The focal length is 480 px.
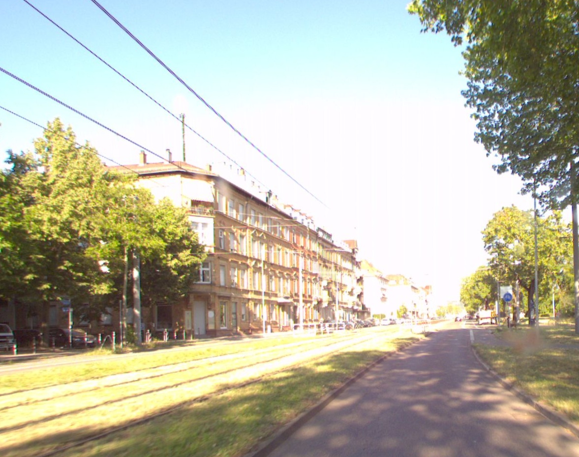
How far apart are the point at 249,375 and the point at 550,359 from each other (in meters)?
8.53

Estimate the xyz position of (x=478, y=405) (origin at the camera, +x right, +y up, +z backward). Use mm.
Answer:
(3234, -2991, -7453)

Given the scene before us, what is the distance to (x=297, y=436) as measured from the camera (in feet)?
19.8

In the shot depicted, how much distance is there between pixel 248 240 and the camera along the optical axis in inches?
2290

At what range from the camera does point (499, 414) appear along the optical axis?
21.9 ft

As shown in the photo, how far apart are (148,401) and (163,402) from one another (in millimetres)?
320

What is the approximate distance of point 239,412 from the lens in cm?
676

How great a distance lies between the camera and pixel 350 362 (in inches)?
539

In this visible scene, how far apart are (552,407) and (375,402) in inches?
125

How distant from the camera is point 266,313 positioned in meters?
60.5

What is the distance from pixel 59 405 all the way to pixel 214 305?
4177 cm

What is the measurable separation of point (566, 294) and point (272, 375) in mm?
67669

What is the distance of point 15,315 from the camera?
5535 cm

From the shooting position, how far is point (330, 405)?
26.6ft

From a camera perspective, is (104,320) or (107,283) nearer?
(107,283)

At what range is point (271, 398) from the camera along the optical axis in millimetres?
7891

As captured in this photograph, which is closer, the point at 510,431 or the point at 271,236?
the point at 510,431

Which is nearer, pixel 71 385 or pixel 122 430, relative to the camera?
pixel 122 430

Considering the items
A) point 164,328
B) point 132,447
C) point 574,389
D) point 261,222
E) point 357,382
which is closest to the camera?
point 132,447

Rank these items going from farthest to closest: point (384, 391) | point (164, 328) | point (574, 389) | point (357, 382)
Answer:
point (164, 328), point (357, 382), point (384, 391), point (574, 389)

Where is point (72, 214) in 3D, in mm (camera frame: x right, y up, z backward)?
(-12024, 483, -32429)

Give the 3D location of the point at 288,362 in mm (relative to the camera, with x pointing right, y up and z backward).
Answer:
(-25, -4105, -14921)

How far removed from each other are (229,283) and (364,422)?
154 feet
